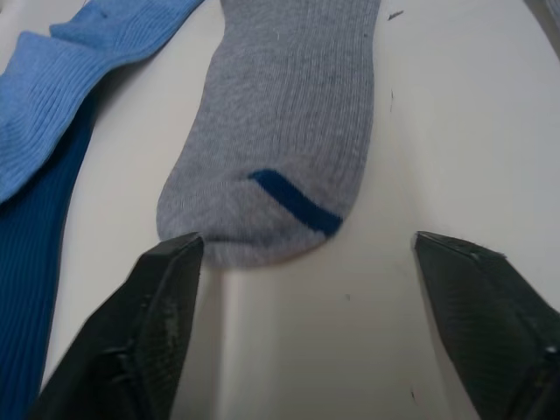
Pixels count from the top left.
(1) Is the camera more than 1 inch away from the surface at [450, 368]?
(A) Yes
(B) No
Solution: A
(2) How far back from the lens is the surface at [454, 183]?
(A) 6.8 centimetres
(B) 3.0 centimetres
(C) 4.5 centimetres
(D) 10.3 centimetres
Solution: D
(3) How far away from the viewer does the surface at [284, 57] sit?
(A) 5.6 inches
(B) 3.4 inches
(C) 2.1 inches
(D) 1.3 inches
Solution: A
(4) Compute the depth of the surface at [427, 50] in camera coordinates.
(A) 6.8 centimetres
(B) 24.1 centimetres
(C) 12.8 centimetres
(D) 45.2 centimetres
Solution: C
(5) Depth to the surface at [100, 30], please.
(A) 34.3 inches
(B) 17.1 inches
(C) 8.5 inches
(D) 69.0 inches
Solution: C
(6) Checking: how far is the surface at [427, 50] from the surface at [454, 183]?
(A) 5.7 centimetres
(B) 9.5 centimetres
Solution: A
